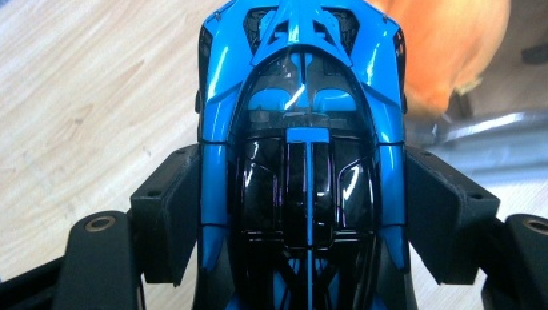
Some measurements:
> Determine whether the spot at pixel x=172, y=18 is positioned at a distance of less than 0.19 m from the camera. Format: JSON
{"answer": false}
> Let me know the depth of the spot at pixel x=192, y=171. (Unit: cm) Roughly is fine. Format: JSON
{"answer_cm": 8}
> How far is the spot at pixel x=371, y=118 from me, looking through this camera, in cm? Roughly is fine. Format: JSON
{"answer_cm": 9}
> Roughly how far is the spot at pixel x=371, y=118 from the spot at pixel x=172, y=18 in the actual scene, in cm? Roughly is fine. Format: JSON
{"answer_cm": 32}
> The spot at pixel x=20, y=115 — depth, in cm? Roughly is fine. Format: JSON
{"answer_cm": 31}
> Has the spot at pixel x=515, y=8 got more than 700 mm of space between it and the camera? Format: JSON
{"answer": false}
